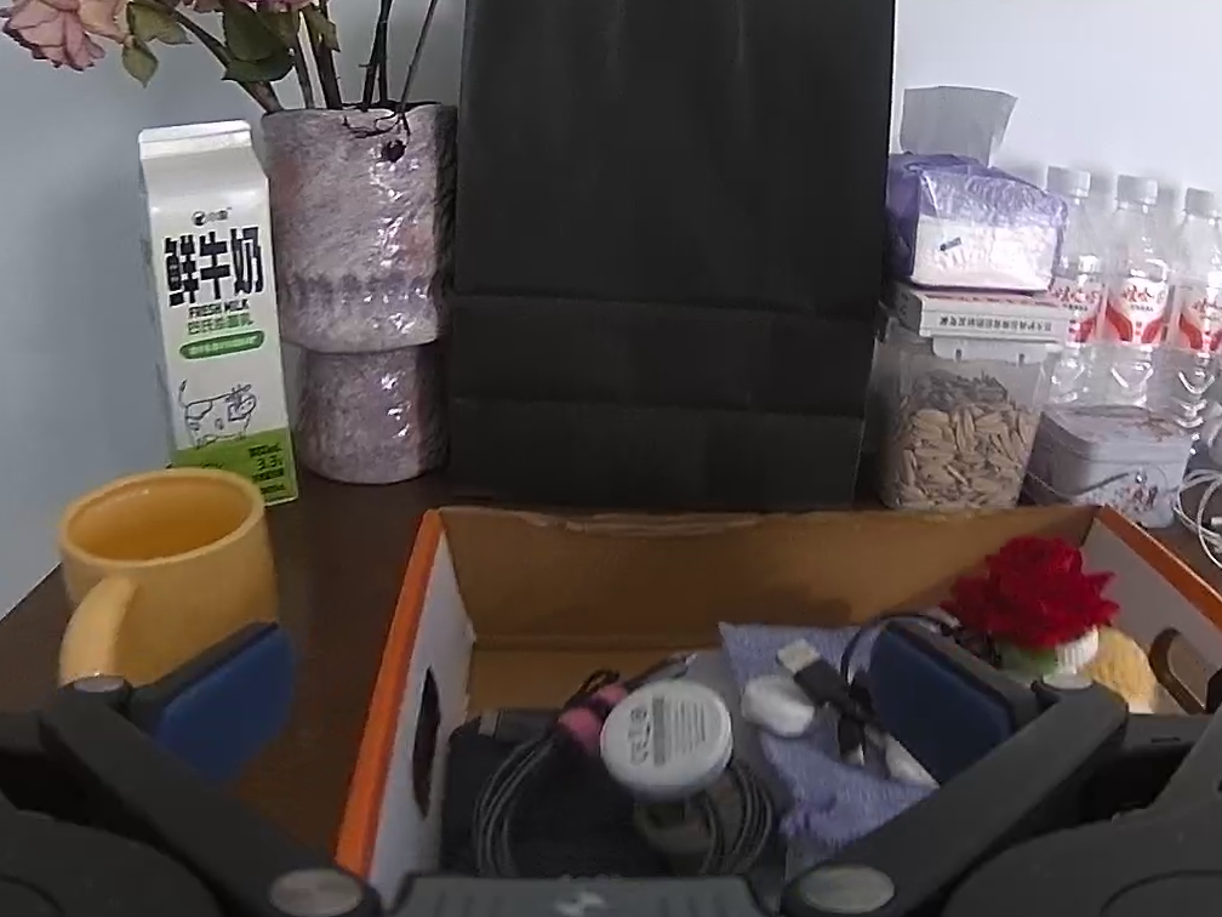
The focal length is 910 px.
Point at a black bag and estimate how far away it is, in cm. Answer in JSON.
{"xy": [671, 226], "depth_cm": 51.9}
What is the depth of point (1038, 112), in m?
0.575
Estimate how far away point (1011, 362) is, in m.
0.503
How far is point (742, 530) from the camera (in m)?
0.390
